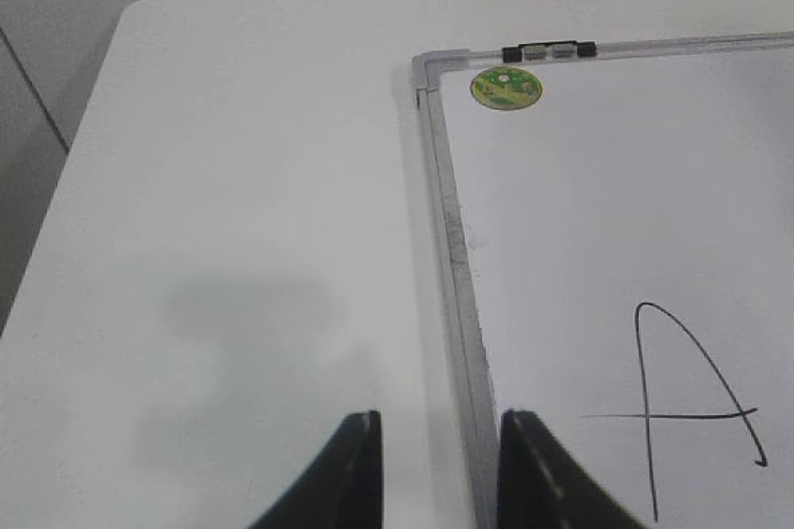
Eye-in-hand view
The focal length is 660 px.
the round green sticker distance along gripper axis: 17.4 inches
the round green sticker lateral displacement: 2.2 inches right
